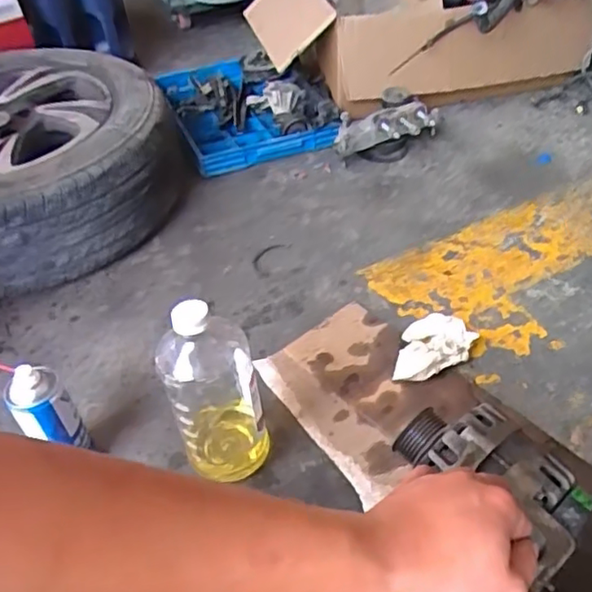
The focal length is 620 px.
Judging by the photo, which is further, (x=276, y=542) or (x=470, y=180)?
(x=470, y=180)

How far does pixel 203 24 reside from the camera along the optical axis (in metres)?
1.92

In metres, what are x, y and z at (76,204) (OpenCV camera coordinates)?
(-0.364, -0.150, 1.070)

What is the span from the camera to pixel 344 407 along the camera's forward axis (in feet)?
2.95

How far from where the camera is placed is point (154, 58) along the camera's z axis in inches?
91.13

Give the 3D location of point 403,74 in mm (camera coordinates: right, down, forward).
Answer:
(237, -482, 1385)

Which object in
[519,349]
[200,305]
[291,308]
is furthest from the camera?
[291,308]

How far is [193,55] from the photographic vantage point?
2123mm

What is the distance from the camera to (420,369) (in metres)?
0.93

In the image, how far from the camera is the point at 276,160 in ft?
4.72

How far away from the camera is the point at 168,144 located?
50.45 inches

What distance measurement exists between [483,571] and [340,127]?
1.18 meters

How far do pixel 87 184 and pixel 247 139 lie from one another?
1.437ft

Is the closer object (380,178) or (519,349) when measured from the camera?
(519,349)

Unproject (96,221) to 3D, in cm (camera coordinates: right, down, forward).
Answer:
(-34.3, -12.8, 110.7)

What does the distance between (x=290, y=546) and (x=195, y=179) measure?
1242 millimetres

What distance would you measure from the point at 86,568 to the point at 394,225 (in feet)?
3.43

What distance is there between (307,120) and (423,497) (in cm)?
117.3

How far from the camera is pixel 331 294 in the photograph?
1.09m

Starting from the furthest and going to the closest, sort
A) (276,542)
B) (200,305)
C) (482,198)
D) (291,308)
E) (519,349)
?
(482,198) → (291,308) → (519,349) → (200,305) → (276,542)

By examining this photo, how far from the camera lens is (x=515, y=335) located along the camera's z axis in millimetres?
993

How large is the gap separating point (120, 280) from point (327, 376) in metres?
0.45
